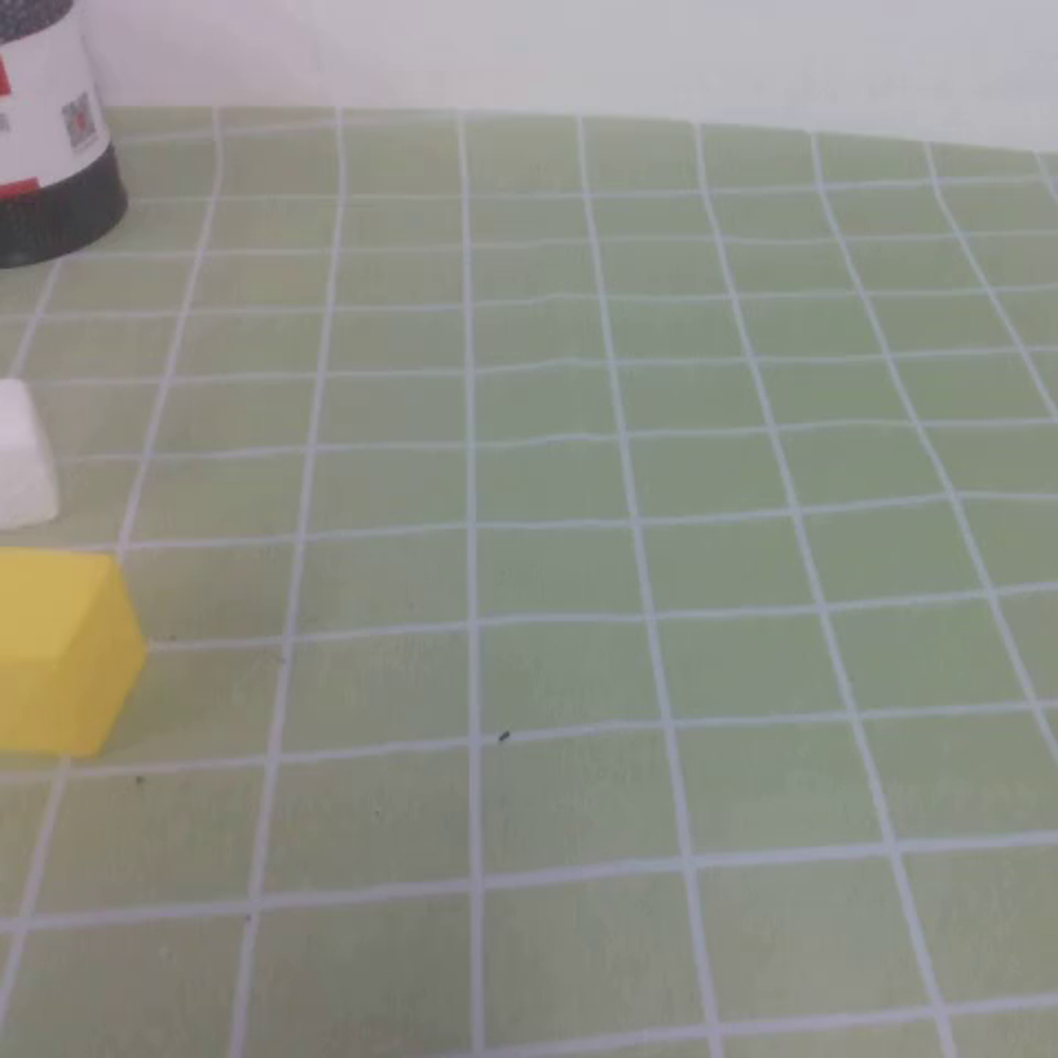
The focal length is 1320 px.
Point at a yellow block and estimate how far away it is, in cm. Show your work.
Position in the image: (71, 638)
Edges: (72, 554), (72, 754)
Apparent span = 754 − 554 = 200 px
Physical span ≈ 4.8 cm
Depth = focal length × physical span / apparent span = 1320 × 4.8 / 200 = 31.7 cm
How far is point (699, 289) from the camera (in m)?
0.50
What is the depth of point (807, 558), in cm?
39.3
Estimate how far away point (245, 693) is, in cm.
33.9
